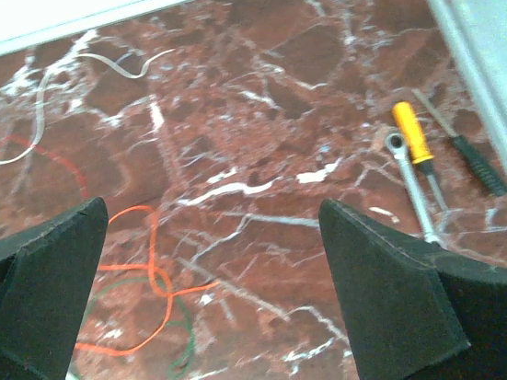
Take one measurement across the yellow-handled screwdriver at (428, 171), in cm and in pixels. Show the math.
Actual span: about 12.8 cm
Edge pixels: (398, 102), (445, 210)
Apparent span = sqrt((445 - 398)^2 + (210 - 102)^2) = 118 px
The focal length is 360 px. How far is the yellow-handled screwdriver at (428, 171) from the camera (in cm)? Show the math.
Depth = focal length * actual span / apparent span = 360 * 12.8 / 118 = 39.1 cm
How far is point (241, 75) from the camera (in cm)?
45.9
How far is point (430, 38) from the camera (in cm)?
43.6
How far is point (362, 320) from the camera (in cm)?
10.4
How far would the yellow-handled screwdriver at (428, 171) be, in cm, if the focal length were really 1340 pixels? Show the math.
Depth = focal length * actual span / apparent span = 1340 * 12.8 / 118 = 145.4 cm
